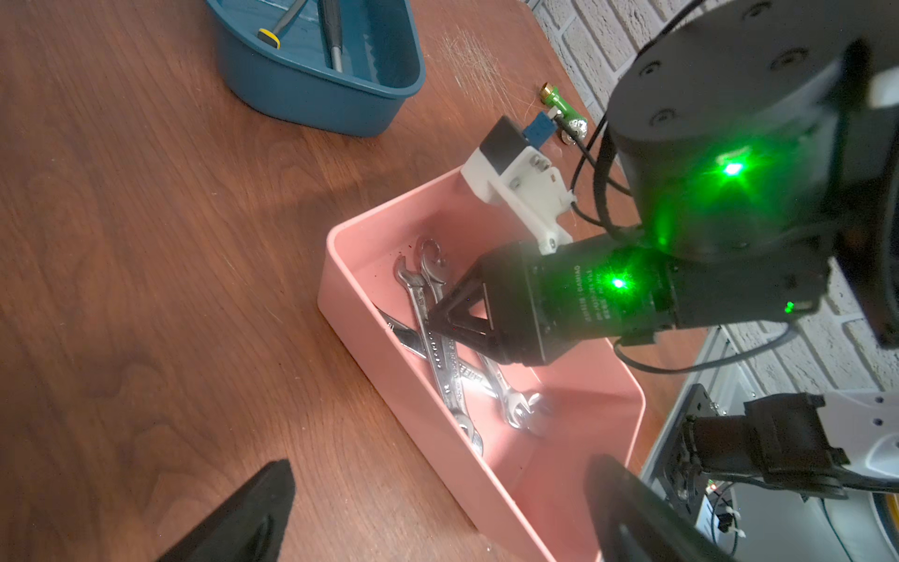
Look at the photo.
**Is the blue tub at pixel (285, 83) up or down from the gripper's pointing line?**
up

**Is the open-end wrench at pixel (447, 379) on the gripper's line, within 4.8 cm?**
No.

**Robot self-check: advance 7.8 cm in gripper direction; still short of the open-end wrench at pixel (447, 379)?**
Yes.

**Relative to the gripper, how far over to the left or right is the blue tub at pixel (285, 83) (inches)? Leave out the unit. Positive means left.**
+4.5

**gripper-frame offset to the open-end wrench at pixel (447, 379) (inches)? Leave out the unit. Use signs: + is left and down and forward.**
-0.1, +3.7, +5.2

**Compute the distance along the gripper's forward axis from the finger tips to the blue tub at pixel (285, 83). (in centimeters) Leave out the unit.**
20.2

